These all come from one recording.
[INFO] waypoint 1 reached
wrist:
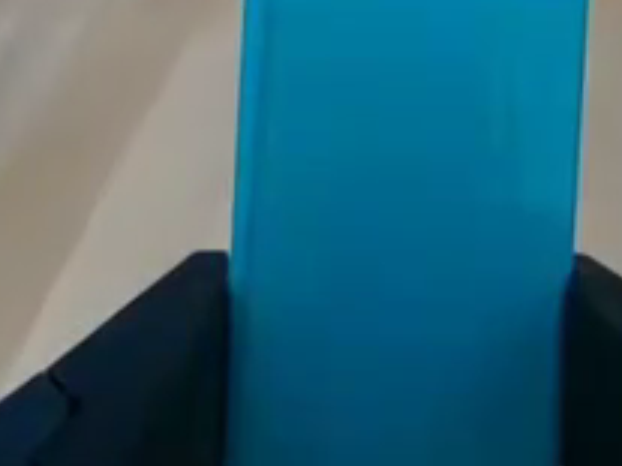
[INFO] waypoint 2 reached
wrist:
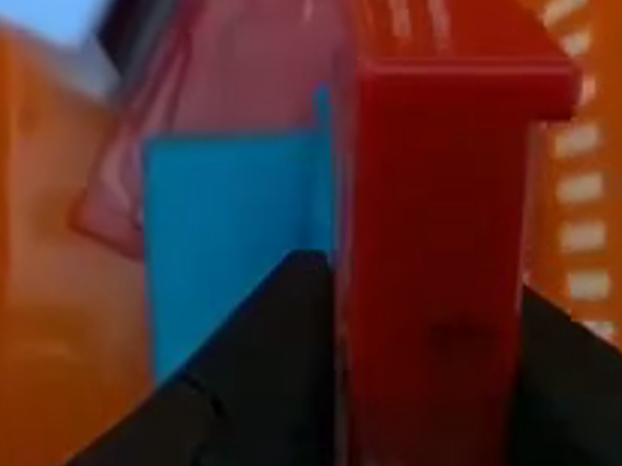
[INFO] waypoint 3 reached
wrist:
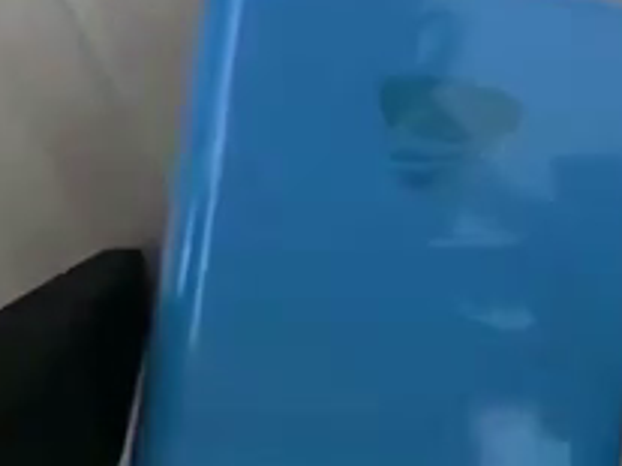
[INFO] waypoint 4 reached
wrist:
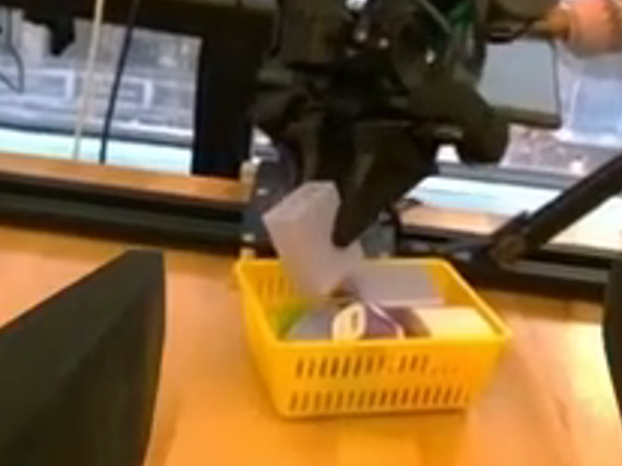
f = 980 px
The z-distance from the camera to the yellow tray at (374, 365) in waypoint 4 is 23 in.
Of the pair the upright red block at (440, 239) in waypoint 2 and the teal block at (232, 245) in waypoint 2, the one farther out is the teal block.
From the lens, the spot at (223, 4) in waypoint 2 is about 6 in away.
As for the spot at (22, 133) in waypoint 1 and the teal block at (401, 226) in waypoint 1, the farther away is the spot at (22, 133) in waypoint 1.
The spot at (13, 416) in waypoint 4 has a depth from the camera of 3 in.
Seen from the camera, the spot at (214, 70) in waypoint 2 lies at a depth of 6 in.
